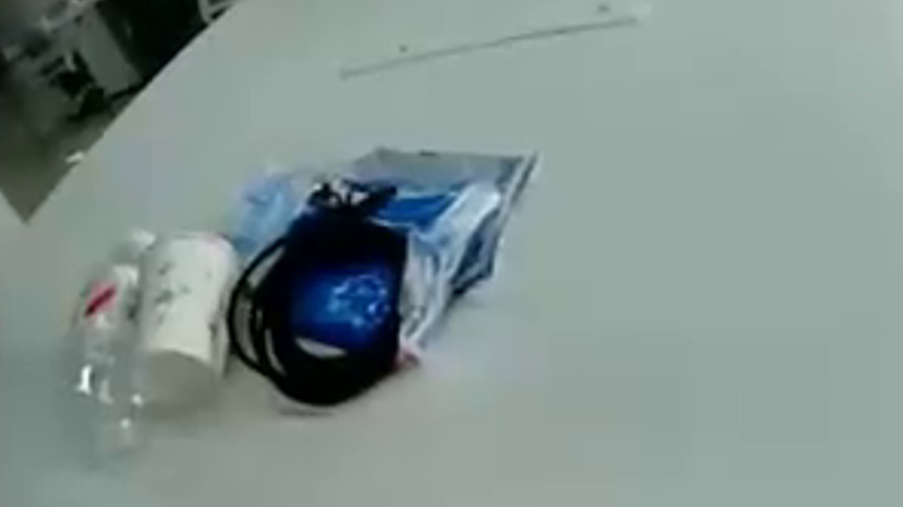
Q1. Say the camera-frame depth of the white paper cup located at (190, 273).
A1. Looks like 34.1 cm.

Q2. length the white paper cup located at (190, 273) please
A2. It measures roughly 10.1 cm.

